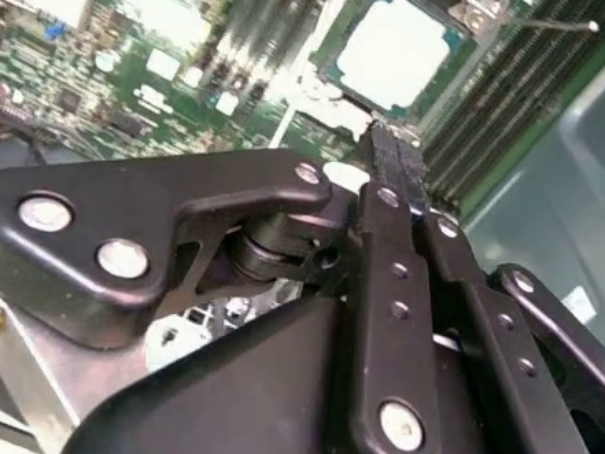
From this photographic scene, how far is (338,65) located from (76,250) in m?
0.213

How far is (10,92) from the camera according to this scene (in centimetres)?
29.7

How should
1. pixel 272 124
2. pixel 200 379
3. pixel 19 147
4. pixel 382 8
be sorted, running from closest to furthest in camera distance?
pixel 200 379, pixel 382 8, pixel 272 124, pixel 19 147

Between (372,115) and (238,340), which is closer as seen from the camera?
(238,340)

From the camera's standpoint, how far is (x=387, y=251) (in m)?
0.096

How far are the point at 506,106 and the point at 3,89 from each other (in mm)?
264

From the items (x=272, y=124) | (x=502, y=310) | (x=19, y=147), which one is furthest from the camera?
(x=19, y=147)

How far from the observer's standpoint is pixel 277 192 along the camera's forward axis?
0.103 meters

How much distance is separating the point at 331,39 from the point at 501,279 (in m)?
0.178

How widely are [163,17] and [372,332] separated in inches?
9.31

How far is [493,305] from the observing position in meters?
0.096

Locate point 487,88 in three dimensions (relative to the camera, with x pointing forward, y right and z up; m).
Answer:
(0.262, 0.092, 0.069)

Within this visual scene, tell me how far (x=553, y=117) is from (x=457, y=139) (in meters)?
0.050

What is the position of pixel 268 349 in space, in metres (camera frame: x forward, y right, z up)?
(0.074, -0.004, -0.016)

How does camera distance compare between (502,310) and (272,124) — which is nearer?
(502,310)

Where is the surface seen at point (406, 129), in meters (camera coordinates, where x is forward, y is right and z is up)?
(0.282, 0.055, 0.051)

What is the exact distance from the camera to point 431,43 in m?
0.249

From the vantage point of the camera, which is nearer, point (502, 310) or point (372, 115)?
point (502, 310)

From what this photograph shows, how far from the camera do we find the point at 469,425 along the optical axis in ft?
0.253

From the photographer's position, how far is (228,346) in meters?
0.072

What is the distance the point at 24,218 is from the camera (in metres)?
0.070

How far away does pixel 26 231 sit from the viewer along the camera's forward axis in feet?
0.224
